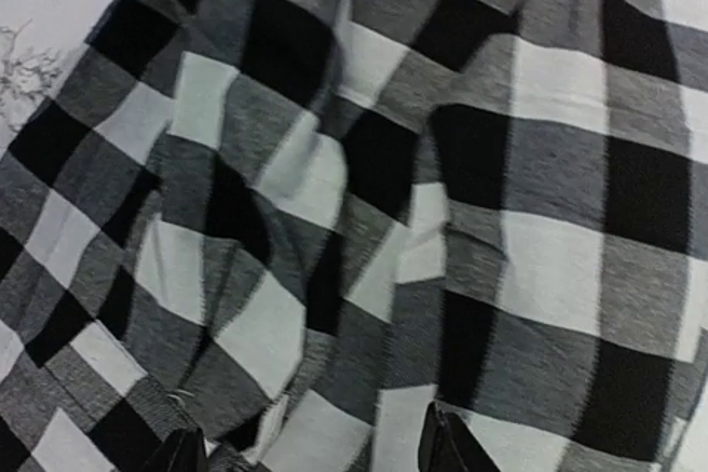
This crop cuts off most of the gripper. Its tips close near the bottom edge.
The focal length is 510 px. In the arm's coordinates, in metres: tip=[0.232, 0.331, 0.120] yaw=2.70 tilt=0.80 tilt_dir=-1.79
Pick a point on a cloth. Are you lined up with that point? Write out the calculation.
Cloth: pixel (407, 145)
Going straight down, the gripper lands at: (353, 405)
Gap right in the picture ~ 0.026 m
Gap up in the picture ~ 0.106 m
Picture right, in the arm's axes = (cos(yaw), sin(yaw)) = (cos(2.70), sin(2.70)) = (-0.904, 0.427)
Picture up, in the arm's axes = (-sin(yaw), cos(yaw)) = (-0.427, -0.904)
Move = gap right * picture right + gap up * picture up = 0.026 * (-0.904, 0.427) + 0.106 * (-0.427, -0.904) = (-0.069, -0.085) m
Target = tip + move = (0.232, 0.331) + (-0.069, -0.085) = (0.163, 0.246) m
Distance to move = sqrt((-0.069)**2 + (-0.085)**2) = 0.109 m
Lined up (within 0.02 m)? 0.109 >= 0.02, so no
